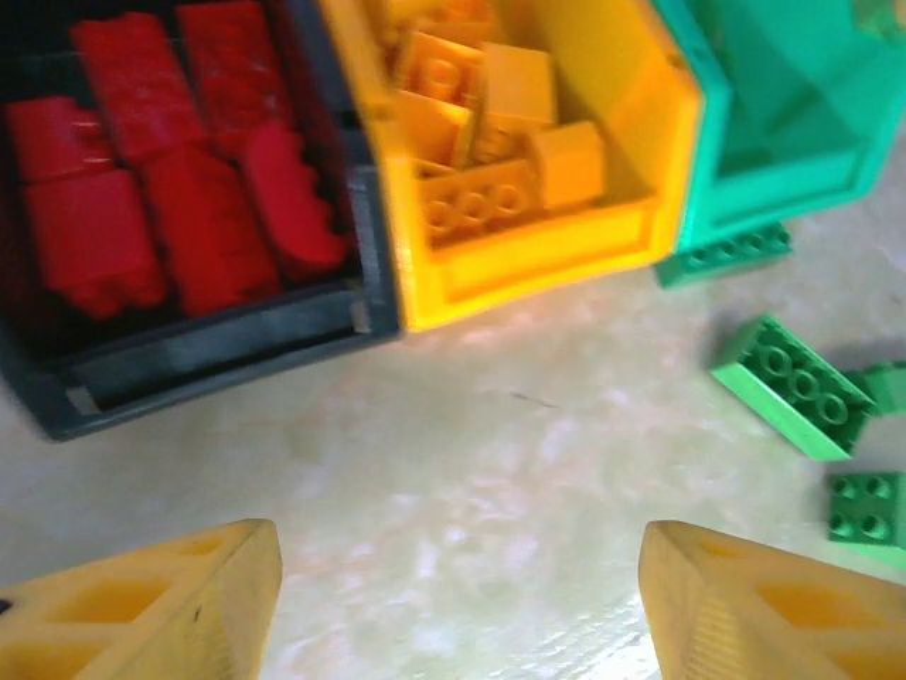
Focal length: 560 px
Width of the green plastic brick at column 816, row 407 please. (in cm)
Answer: 4 cm
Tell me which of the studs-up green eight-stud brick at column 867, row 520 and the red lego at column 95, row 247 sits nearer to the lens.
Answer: the red lego
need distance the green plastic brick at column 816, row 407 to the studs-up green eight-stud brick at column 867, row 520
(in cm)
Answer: 5 cm
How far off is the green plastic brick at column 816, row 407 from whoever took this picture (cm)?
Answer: 24 cm
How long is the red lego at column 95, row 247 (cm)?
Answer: 5 cm
